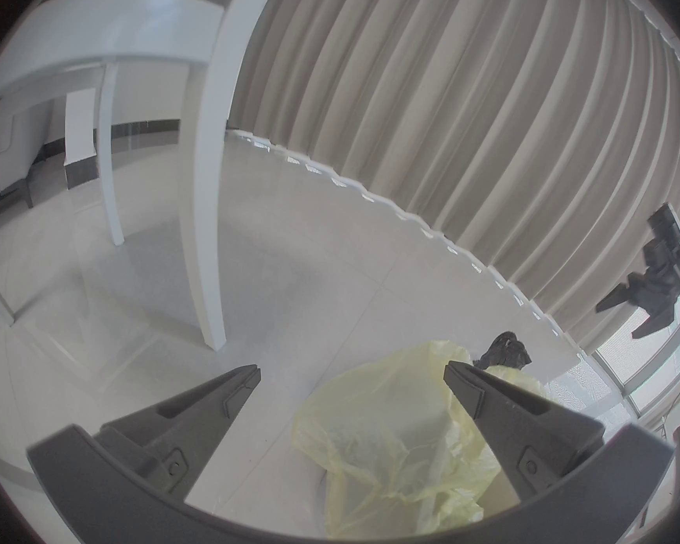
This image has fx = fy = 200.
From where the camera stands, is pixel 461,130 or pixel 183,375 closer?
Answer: pixel 183,375
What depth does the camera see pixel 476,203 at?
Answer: 91.8 centimetres
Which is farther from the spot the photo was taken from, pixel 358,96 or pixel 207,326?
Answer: pixel 358,96
